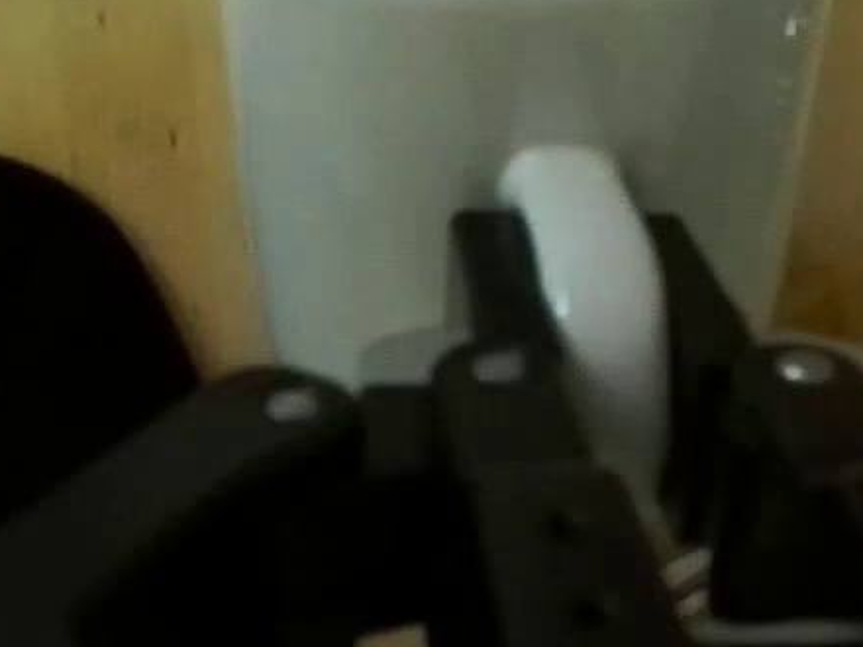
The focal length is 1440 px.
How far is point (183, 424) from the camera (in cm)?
11.7
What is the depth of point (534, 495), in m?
0.101
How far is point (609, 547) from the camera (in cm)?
9.5
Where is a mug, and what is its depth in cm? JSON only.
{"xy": [408, 102], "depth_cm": 16.3}
